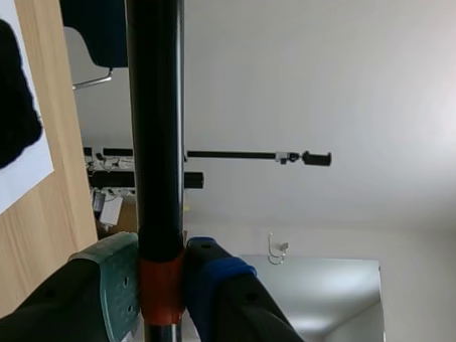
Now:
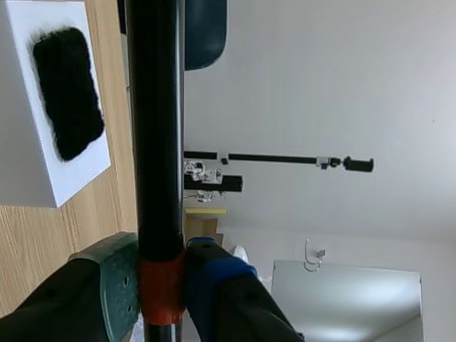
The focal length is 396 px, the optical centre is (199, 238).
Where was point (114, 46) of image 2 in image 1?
[56, 40]
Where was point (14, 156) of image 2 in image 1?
out of view
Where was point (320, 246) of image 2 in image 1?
[283, 240]
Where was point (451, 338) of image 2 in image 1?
[409, 322]
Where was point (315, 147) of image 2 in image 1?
[273, 141]
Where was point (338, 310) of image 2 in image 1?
[303, 301]
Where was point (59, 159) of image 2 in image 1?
out of view
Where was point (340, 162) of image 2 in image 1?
[299, 157]
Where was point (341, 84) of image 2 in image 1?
[296, 79]
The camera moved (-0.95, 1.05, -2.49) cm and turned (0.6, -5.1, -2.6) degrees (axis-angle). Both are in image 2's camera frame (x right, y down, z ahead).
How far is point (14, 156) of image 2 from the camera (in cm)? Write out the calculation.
Same point in image 1: out of view, so can't triangulate
Estimated depth ≈ 31.4 cm
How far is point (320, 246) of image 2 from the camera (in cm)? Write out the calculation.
Same point in image 1: (283, 240)
Lens distortion: small
Without the rotation = (283, 240) rotated by (-0.6, 5.1, 2.6) degrees = (320, 249)
Shift in y = 249 - 246 = 3 px, too small to triangulate
Estimated depth ≈ 280.9 cm
